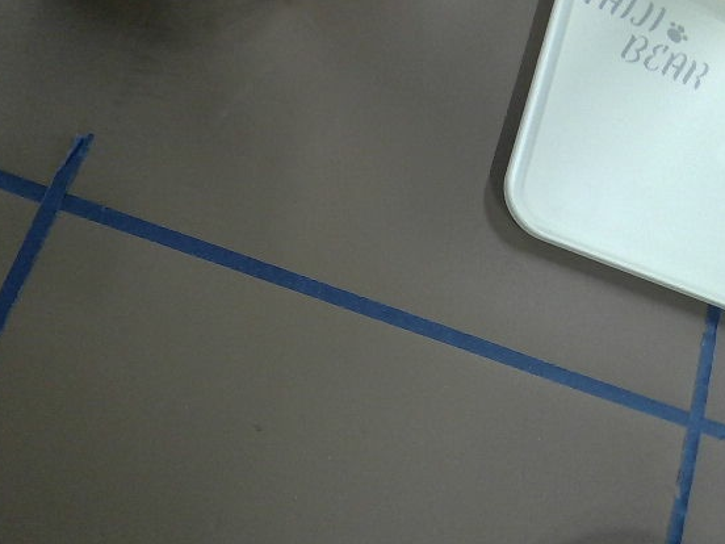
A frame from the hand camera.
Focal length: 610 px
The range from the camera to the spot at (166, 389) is 32.8cm.
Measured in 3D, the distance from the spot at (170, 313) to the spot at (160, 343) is 1.7cm.
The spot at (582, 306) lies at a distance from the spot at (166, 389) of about 24.9cm.
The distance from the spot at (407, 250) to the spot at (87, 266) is 17.8cm.
